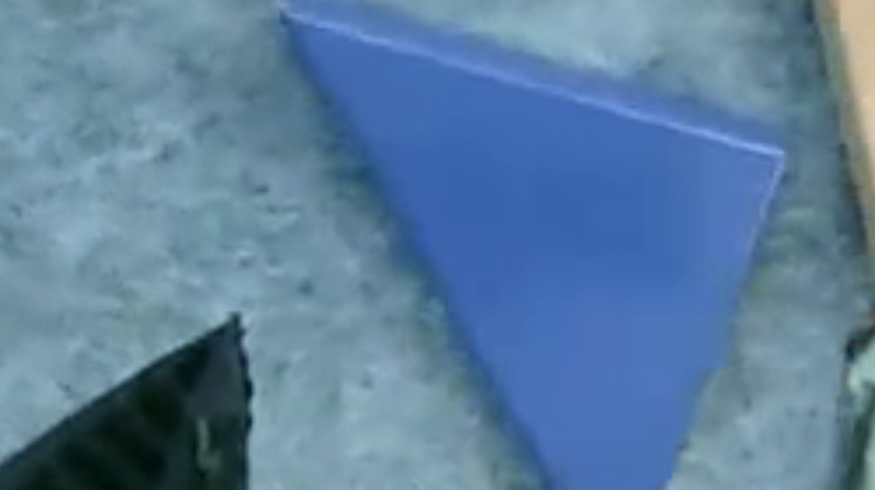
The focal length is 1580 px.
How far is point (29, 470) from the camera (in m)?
0.11
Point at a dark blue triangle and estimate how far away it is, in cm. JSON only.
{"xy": [565, 222], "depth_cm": 14.7}
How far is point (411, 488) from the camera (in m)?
0.16
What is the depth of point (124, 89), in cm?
15.1
